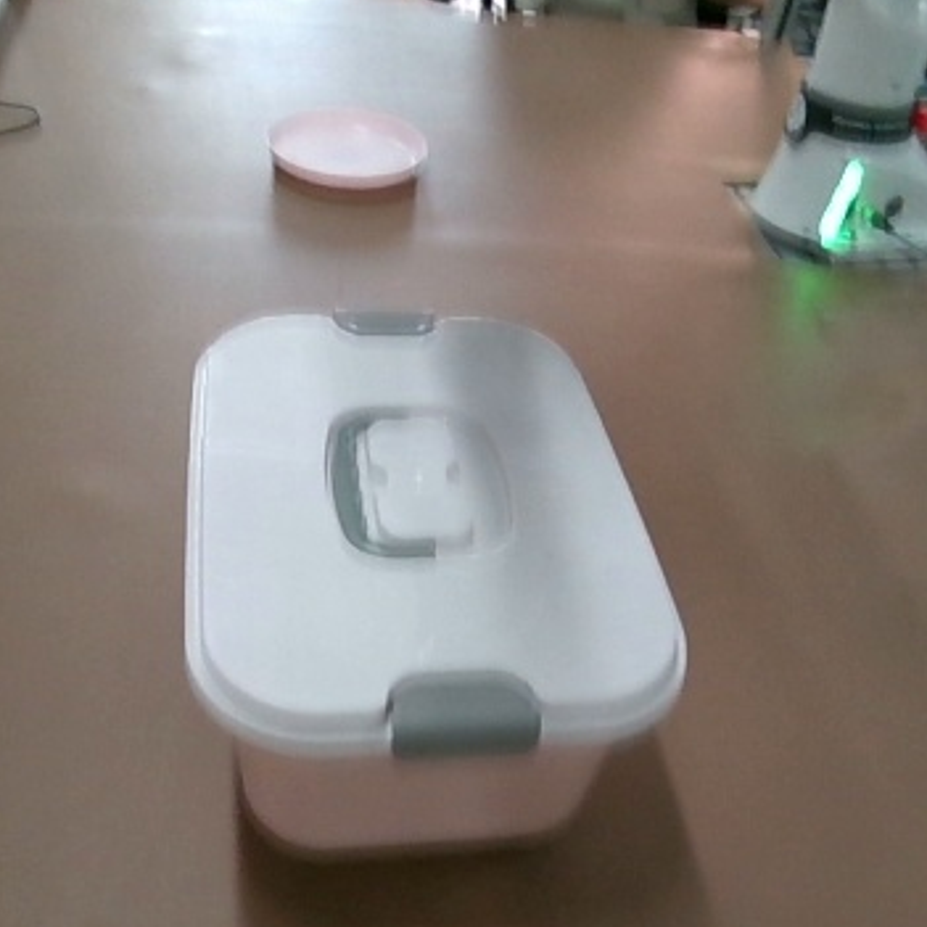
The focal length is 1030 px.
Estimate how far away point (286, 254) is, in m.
1.00
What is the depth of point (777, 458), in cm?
84.6
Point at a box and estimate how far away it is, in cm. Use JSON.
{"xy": [434, 621], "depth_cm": 47.3}
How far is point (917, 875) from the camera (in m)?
0.58
